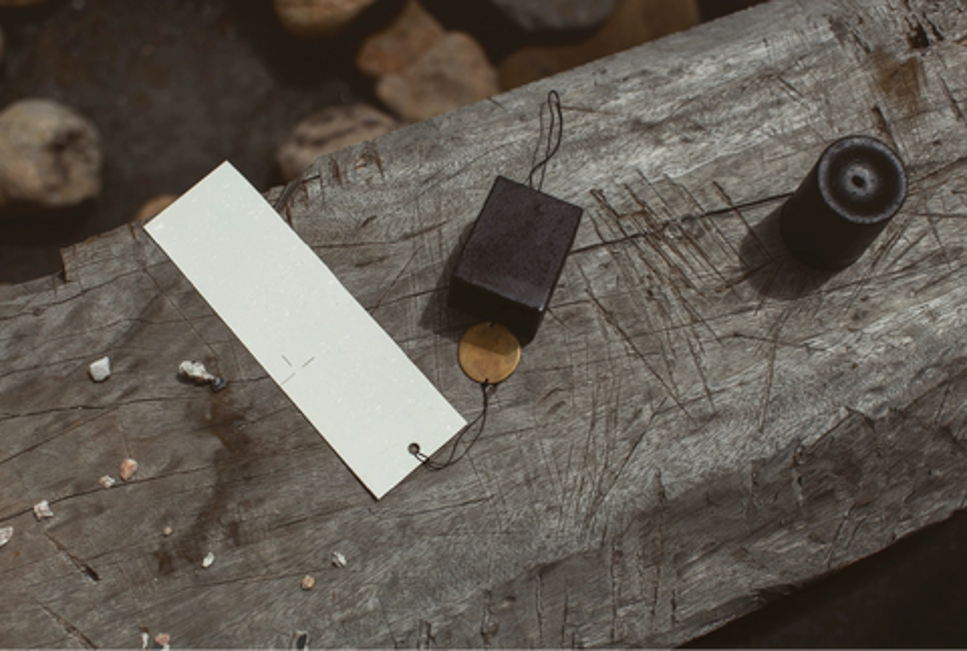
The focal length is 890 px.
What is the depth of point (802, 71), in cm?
36.0
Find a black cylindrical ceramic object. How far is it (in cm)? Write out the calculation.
Pixel: (845, 202)
Endpoints: (800, 258), (889, 148)
Span in pixels = sqrt((889 - 800)^2 + (258 - 148)^2) = 141 px
Actual span ≈ 5.0 cm
Distance = focal length * actual span / span in pixels = 890 * 5.0 / 141 = 31.6 cm
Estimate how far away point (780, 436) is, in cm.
33.4
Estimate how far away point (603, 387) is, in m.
0.337
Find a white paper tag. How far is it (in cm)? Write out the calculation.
Pixel: (307, 329)
Endpoints: (186, 196), (416, 466)
Span in pixels = sqrt((416 - 186)^2 + (466 - 196)^2) = 355 px
Actual span ≈ 13.7 cm
Distance = focal length * actual span / span in pixels = 890 * 13.7 / 355 = 34.3 cm
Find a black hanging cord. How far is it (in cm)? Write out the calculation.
Pixel: (550, 138)
Endpoints: (536, 188), (557, 91)
Span in pixels = sqrt((557 - 536)^2 + (188 - 91)^2) = 99 px
Actual span ≈ 4.0 cm
Distance = focal length * actual span / span in pixels = 890 * 4.0 / 99 = 36.0 cm
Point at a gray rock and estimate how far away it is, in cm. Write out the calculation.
Pixel: (440, 79)
Endpoints: (383, 101), (488, 61)
Span in pixels = sqrt((488 - 383)^2 + (101 - 61)^2) = 112 px
Actual span ≈ 6.6 cm
Distance = focal length * actual span / span in pixels = 890 * 6.6 / 112 = 52.4 cm
